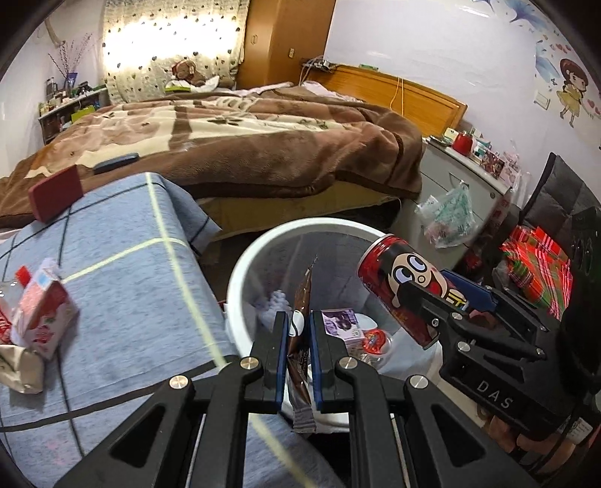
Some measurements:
Which is nearer to us in this shot, the point at (x=426, y=284) or the point at (x=257, y=264)?
Answer:
the point at (x=426, y=284)
For the log: distance between the point at (x=426, y=284) and the point at (x=263, y=159) in centimeters?
Answer:
approximately 52.9 centimeters
distance the point at (x=408, y=128) and the point at (x=140, y=225)
(Unit: centimeters)
Answer:
approximately 101.1 centimeters
If I'm looking through this camera, how far away is the point at (x=140, y=225) in centimeters?
Answer:
approximately 23.8 centimeters
Let me check the distance from the point at (x=257, y=264) to the point at (x=489, y=232). (Unit: centimeters)
Answer:
approximately 96.5 centimeters
Give the depth of the point at (x=174, y=324) relative to the camera. (Unit: centimeters)
Answer:
approximately 16.9 centimeters
Is the point at (x=489, y=232) out past 40 centimeters from the camera? True or false?
Answer:
true
